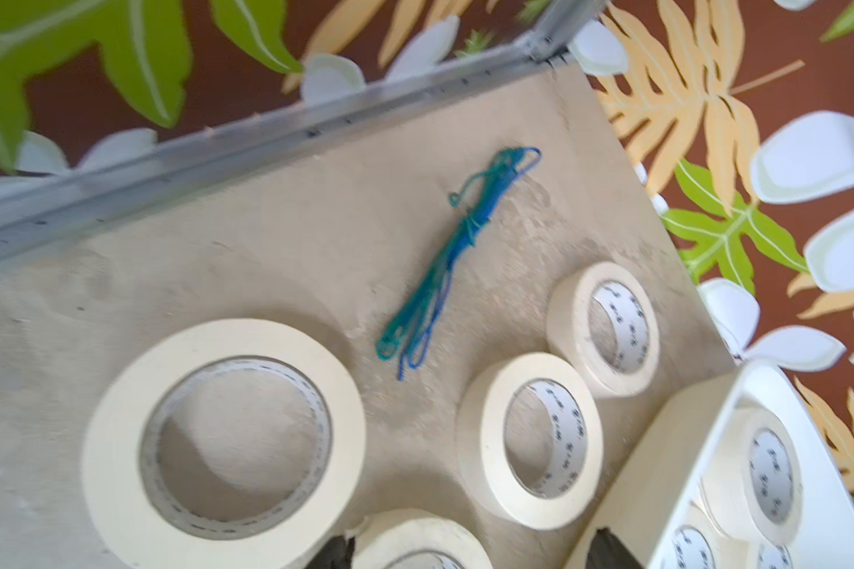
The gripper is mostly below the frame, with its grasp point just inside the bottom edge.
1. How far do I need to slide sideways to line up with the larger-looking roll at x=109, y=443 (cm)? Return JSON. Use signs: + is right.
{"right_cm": -15.5}
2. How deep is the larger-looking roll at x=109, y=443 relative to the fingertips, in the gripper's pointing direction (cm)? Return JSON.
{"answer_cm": 6.4}
